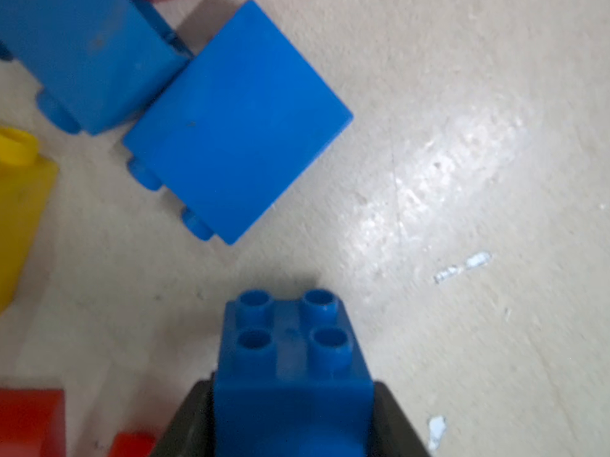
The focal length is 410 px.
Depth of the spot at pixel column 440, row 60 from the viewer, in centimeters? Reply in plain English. Along the camera's viewing axis, the spot at pixel column 440, row 60 is 10.0 cm out.
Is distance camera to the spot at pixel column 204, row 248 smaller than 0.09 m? no
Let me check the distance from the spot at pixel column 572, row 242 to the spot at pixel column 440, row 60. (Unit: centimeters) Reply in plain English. The spot at pixel column 440, row 60 lies at a distance from the spot at pixel column 572, row 242 of about 6.3 cm.
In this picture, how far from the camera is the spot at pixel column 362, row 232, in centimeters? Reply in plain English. The spot at pixel column 362, row 232 has a depth from the camera of 11.2 cm.
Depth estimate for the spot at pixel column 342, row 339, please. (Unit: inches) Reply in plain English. From the viewpoint of this photo, the spot at pixel column 342, row 339 is 3.8 in away.
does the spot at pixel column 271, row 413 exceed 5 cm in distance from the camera yes
